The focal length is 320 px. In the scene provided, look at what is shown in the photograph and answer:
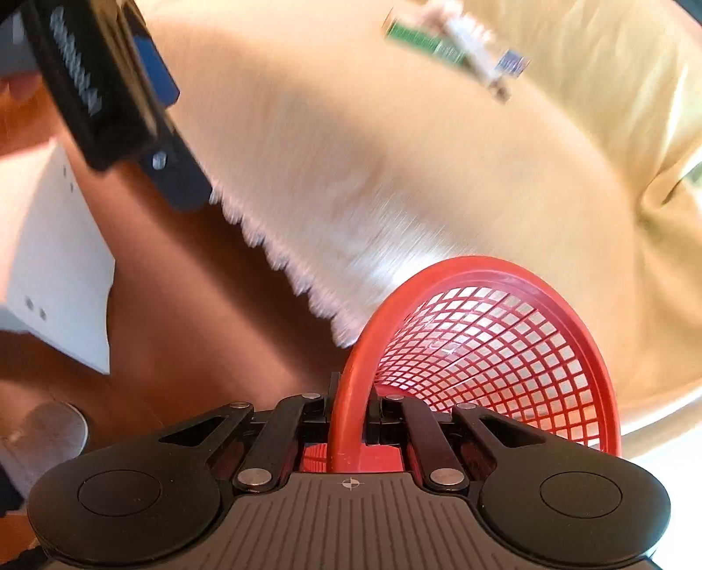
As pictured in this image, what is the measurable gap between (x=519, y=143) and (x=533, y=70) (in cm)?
40.9

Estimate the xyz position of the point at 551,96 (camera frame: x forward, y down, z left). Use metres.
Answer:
(0.500, -0.457, -0.444)

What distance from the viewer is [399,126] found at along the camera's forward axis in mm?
300

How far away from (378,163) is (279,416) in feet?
0.890

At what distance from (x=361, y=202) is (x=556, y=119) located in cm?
47.5

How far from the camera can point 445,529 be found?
34mm

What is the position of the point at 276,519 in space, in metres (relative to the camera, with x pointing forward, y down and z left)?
(0.036, 0.038, 0.015)

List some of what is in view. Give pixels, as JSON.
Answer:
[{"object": "red mesh basket", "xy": [492, 351]}]

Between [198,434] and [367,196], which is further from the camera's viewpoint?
[367,196]

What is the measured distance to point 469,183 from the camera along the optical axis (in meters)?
0.292

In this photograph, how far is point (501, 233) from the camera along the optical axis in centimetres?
28.0

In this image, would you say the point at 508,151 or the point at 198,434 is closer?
the point at 198,434

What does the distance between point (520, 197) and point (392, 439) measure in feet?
1.026

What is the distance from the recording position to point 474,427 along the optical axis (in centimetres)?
6.4

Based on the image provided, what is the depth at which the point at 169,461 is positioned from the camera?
0.045 meters

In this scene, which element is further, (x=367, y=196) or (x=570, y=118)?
(x=570, y=118)

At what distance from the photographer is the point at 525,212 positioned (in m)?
0.291

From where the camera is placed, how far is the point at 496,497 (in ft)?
0.130
